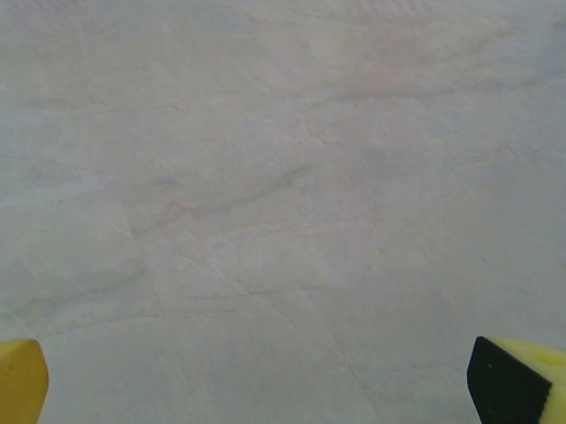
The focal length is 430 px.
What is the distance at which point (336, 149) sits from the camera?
0.231m

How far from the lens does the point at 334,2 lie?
1.076 feet

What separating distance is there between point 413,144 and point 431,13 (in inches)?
5.42

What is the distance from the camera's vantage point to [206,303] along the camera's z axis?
18.0 cm

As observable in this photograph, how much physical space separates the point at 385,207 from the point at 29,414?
0.537 feet

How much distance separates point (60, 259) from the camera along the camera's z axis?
0.641ft

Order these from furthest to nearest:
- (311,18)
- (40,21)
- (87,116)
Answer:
(40,21), (311,18), (87,116)

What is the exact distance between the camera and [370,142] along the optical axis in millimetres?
234

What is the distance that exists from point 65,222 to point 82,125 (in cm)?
7.5

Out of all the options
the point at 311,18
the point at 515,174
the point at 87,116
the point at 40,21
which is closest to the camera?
the point at 515,174

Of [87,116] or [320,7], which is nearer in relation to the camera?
[87,116]

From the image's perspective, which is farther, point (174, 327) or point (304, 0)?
point (304, 0)

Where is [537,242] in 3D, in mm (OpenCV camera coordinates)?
(109, 13, 193)

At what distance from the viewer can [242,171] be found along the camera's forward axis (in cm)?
22.5

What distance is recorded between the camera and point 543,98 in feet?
0.818

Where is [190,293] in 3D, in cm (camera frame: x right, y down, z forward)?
(-3.9, 3.5, 18.3)

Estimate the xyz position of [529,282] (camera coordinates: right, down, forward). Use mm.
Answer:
(99, 28, 181)

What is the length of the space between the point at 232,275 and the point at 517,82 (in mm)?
202

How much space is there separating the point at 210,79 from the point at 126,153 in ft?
0.254

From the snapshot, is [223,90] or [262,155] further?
[223,90]

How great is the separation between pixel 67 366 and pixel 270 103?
0.571ft

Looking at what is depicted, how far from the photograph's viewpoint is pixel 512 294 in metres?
0.178

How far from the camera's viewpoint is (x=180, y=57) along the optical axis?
0.293m
